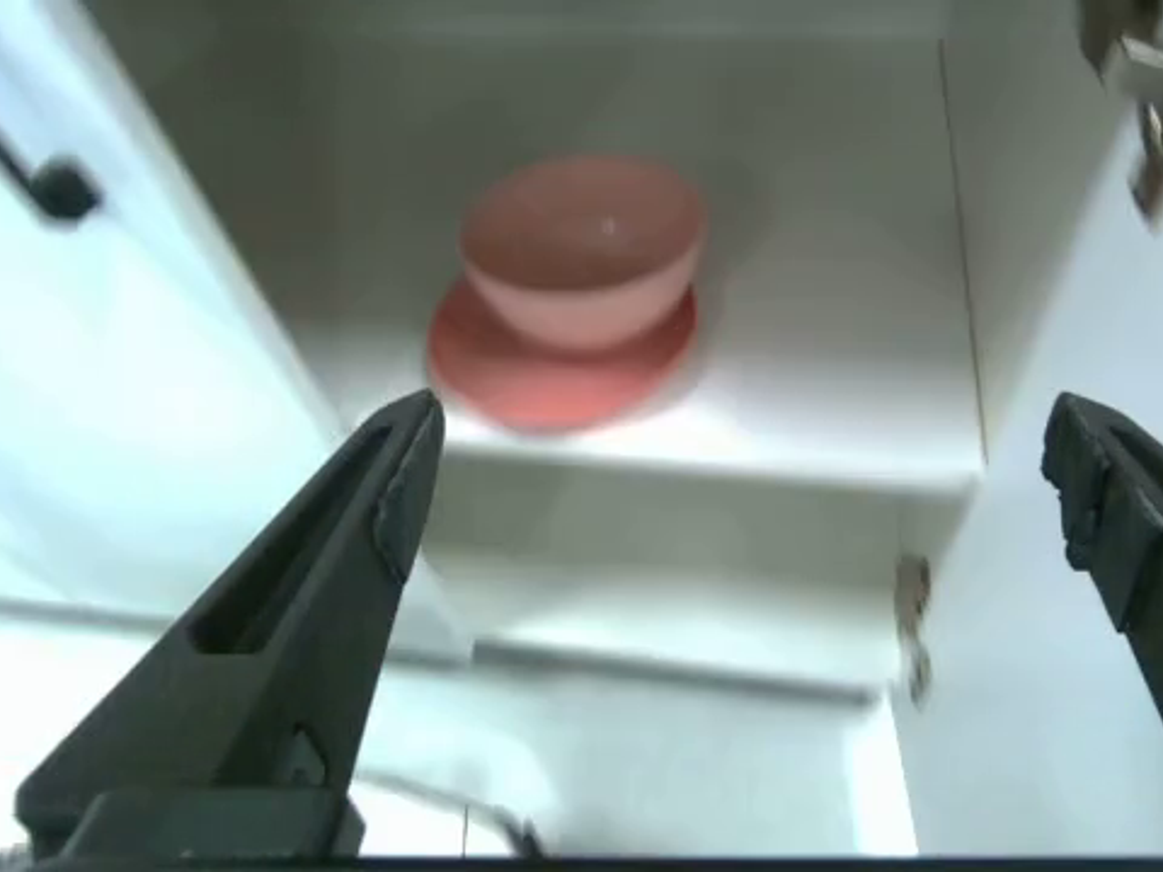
For the bowl @ <582, 233>, is its width over 200 millimeters?

No

Of the handle @ <54, 185> and the pink plate @ <539, 388>, which lies nearer to the camera?

The handle

